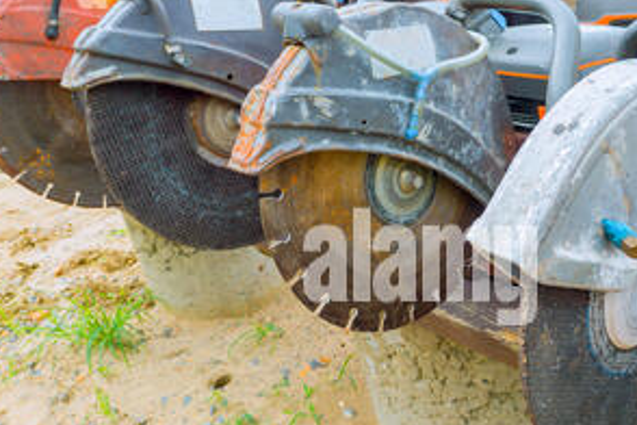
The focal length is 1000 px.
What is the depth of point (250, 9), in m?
1.63
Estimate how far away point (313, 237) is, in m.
1.39
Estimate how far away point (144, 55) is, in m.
1.55
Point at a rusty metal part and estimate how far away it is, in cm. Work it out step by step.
Position in the image: (356, 230)
Edge pixels: (261, 202), (462, 267)
Size in pixels = √((462 − 261)² + (267 − 202)²) = 211 px
True size ≈ 29.9 cm
Depth = focal length × true size / size in pixels = 1000 × 29.9 / 211 = 141.7 cm
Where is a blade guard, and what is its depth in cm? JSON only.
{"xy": [633, 200], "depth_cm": 122.5}
